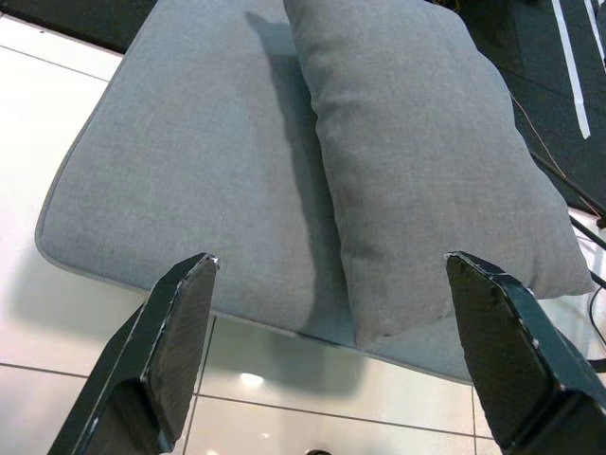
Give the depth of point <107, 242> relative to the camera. 0.364 m
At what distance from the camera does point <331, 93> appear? 0.384 m
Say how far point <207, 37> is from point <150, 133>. 0.180 m
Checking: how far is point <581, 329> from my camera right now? 0.996 m
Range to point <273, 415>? 0.721 m
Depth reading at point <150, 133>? 0.430 m
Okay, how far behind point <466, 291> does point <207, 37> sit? 0.423 m
